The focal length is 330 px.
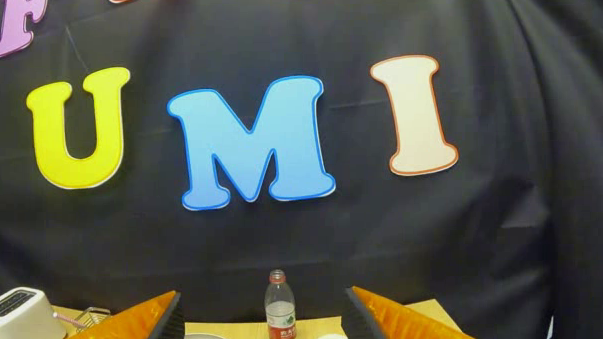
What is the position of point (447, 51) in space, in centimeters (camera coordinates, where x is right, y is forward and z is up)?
(37.4, 69.2, 32.5)

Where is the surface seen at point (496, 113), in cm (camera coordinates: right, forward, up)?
(50.0, 69.4, 15.4)

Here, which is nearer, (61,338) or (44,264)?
(61,338)

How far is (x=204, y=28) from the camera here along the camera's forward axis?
2.240 feet

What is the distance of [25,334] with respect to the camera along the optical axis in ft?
1.332

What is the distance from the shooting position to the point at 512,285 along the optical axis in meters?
0.700

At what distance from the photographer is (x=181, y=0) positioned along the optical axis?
672 millimetres

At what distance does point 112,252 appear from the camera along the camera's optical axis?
0.713 m

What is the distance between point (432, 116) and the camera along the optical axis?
70.2 cm

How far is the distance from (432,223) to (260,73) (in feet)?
1.868

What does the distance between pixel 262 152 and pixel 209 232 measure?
0.819 ft

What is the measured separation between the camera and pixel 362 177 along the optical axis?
0.718m

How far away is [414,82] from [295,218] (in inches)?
17.86

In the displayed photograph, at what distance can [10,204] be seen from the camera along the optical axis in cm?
60.9

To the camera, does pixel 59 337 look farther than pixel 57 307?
No

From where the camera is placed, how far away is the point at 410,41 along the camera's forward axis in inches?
27.28

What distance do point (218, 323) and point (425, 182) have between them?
0.650 meters

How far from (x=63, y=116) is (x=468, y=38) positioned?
107.7 centimetres

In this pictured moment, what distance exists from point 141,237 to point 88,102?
42.3cm

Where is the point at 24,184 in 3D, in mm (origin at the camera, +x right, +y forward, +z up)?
(-750, 635, -53)
